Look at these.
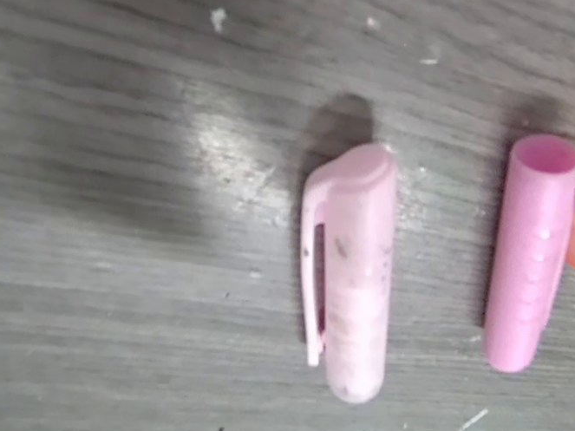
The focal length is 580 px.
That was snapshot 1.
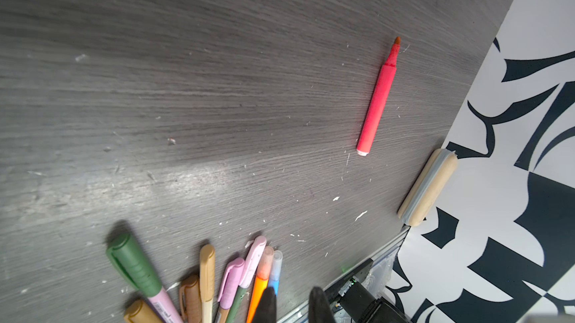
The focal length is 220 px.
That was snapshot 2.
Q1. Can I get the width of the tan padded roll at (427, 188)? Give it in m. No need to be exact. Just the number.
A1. 0.06

